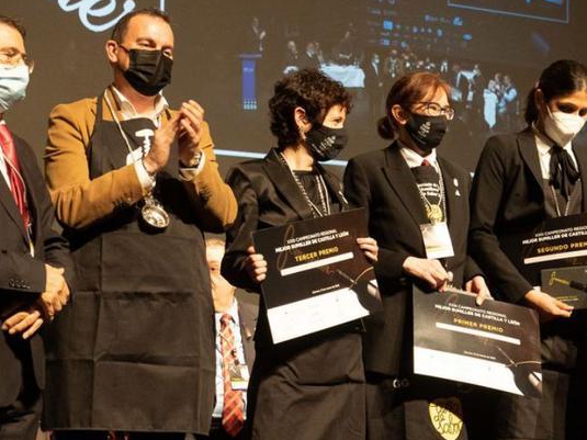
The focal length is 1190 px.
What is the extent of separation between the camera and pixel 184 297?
274 centimetres

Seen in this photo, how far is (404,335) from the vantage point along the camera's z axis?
295 cm

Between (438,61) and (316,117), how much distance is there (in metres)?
3.47

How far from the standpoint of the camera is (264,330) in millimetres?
2878

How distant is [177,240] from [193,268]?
0.08 metres

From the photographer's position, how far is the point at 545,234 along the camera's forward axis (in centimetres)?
307

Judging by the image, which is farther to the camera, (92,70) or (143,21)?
(92,70)

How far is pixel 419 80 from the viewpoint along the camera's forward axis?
3.09 m

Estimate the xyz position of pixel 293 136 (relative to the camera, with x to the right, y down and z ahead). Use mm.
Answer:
(0, -217, 3102)

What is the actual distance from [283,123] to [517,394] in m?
0.92

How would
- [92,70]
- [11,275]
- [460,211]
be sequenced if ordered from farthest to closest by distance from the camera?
[92,70] > [460,211] > [11,275]

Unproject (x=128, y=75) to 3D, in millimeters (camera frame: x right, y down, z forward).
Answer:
(-393, -346, 2861)

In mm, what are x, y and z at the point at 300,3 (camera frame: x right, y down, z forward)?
(35, -1132, 6240)

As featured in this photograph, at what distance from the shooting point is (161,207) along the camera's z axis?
2781mm

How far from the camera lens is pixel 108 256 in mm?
2739

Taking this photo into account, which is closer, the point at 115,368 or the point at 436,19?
the point at 115,368

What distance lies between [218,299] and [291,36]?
5.80 feet

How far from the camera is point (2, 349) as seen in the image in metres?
2.52

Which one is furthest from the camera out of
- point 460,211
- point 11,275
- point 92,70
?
point 92,70

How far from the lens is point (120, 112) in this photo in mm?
2896

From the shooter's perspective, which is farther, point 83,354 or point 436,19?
point 436,19

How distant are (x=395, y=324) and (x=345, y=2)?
3.65 metres

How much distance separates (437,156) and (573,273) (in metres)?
0.49
